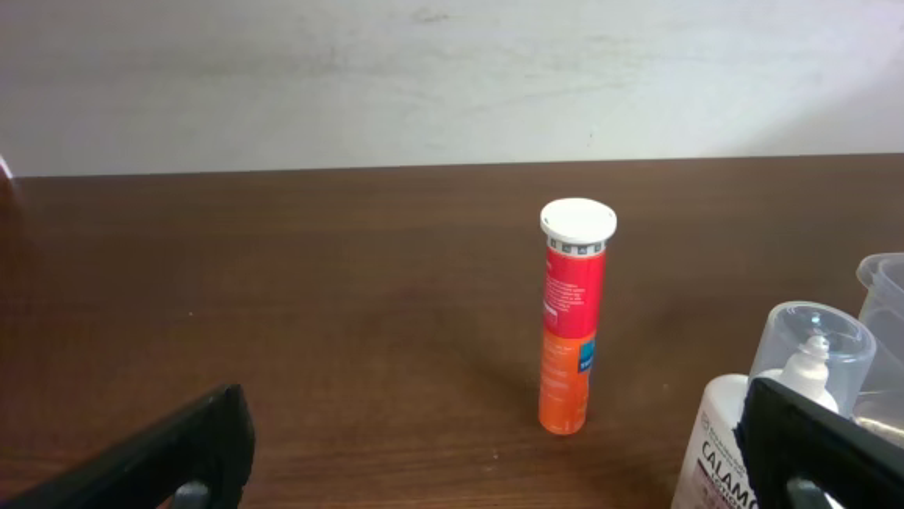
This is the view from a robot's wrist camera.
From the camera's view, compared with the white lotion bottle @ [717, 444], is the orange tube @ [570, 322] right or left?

Left

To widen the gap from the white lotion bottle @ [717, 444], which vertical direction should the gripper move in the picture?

Up

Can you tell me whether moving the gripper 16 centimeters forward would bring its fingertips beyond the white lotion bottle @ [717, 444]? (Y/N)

Y

